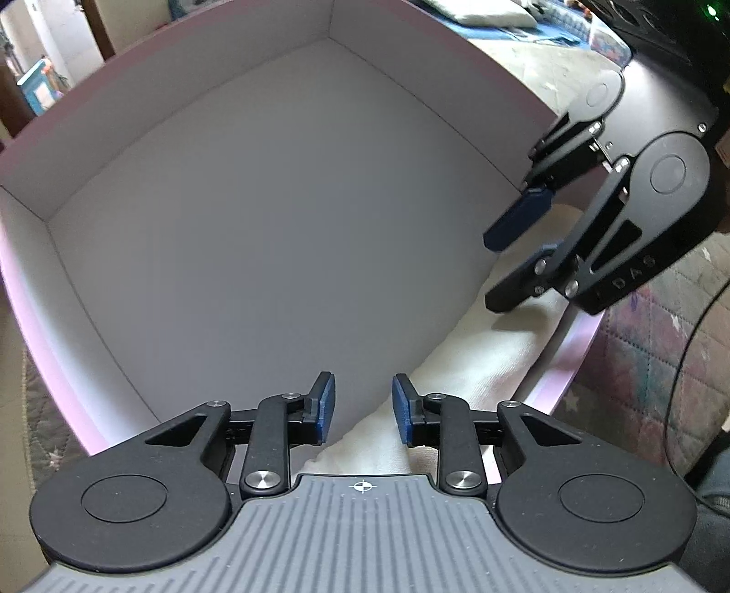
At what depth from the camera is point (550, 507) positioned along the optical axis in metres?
0.05

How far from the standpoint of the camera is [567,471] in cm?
5.9

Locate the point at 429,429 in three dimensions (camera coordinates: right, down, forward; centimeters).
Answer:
(1.9, 3.9, 9.8)

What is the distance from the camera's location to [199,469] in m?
0.06

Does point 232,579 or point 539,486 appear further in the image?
point 539,486

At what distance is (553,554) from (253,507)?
0.06 metres

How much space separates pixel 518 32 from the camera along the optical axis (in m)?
1.36

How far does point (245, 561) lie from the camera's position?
4.0 centimetres

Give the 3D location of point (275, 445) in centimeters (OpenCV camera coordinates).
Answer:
(-2.2, 3.5, 7.6)

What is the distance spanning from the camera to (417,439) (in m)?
0.10

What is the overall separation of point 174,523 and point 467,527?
2.10 inches

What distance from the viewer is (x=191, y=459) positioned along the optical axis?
6.5 centimetres

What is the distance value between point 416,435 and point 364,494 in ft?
0.14

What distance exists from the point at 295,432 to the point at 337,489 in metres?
0.04

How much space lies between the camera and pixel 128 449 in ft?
0.21

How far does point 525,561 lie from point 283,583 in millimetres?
38

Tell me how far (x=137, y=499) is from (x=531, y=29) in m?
2.36

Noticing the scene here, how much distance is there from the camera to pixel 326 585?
37 mm

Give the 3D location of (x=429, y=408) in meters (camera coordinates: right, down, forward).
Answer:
(0.020, 0.035, 0.106)
